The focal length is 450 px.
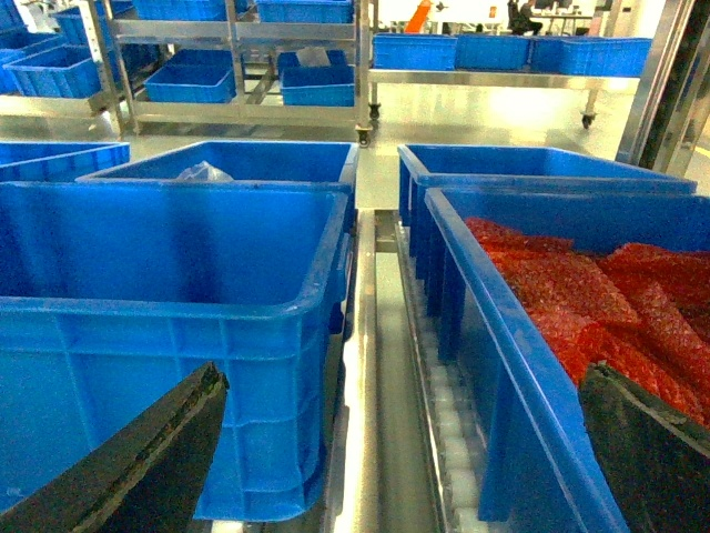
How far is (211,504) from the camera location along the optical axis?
29.1 cm

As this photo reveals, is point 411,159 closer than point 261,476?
No

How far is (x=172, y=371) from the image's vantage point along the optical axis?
0.249 m

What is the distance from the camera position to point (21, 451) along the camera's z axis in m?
0.273

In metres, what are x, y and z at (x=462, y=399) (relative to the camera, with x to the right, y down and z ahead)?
(0.083, 0.104, 0.373)

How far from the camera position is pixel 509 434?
259 millimetres

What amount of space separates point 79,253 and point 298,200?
0.291 m

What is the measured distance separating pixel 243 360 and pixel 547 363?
0.156 m

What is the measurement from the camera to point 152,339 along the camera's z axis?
9.43 inches

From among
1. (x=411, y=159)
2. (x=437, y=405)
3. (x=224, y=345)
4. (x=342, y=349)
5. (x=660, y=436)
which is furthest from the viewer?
(x=411, y=159)

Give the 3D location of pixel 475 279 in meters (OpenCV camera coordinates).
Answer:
(0.072, 0.003, 0.283)

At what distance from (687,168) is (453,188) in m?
0.507

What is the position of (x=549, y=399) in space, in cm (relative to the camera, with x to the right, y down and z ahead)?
(7.3, 4.8, 17.2)

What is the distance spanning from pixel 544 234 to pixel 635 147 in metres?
0.374

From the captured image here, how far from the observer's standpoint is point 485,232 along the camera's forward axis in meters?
0.509

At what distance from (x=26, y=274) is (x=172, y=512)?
0.629 m

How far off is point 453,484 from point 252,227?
37.5 centimetres

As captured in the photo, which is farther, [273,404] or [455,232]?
[455,232]

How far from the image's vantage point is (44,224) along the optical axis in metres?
0.548

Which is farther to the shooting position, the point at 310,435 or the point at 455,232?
the point at 455,232

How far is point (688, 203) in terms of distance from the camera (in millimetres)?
551

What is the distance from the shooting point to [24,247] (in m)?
0.556

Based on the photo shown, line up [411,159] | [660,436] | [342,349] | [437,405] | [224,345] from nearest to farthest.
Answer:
[660,436], [224,345], [437,405], [342,349], [411,159]
